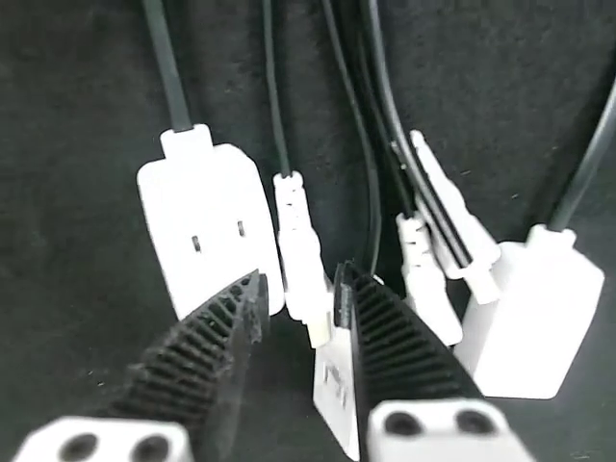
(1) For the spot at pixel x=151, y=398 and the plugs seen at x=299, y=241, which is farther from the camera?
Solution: the plugs seen at x=299, y=241
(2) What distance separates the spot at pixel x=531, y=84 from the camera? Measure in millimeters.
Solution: 116 millimeters
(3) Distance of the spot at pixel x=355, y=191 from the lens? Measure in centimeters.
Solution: 12.8 centimeters
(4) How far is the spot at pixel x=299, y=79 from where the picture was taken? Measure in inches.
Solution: 4.4 inches
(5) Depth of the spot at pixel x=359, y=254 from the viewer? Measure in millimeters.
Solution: 138 millimeters
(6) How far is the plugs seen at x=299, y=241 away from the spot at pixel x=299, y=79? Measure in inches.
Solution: 1.8 inches
